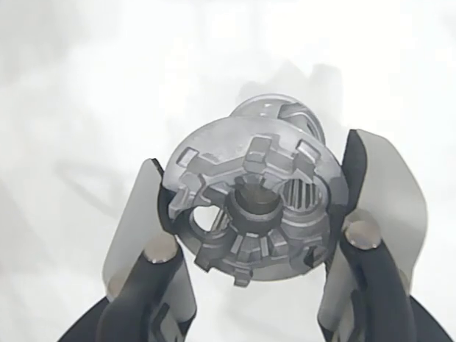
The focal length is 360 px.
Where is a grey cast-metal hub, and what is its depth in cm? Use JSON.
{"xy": [264, 166], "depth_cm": 10.1}
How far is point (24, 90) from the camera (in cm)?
19.5
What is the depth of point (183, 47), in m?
0.177
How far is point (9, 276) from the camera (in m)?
0.252
